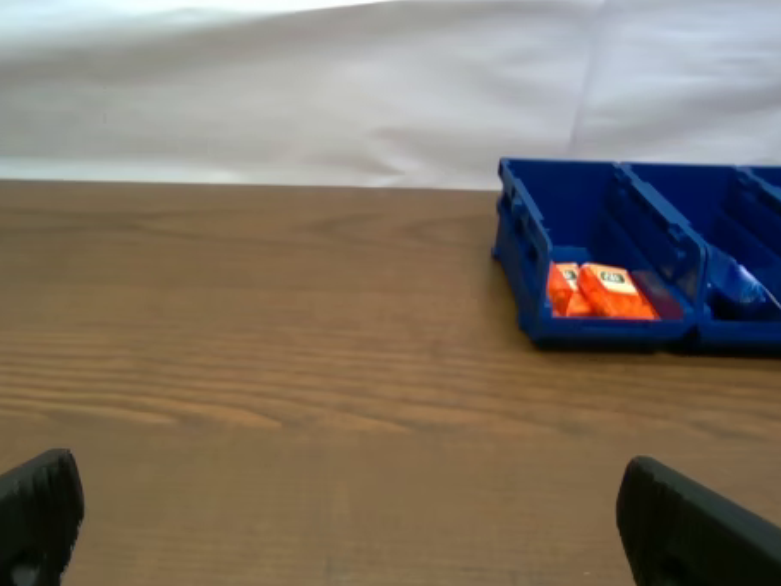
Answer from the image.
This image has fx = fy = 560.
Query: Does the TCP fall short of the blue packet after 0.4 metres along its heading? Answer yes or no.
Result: no
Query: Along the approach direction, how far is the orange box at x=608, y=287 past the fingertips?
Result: ~0.281 metres
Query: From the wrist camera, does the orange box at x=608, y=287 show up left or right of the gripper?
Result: right
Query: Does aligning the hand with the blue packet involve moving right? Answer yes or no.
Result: yes
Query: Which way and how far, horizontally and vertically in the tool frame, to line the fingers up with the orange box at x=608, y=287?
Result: 0.168 metres right, then 0.099 metres down
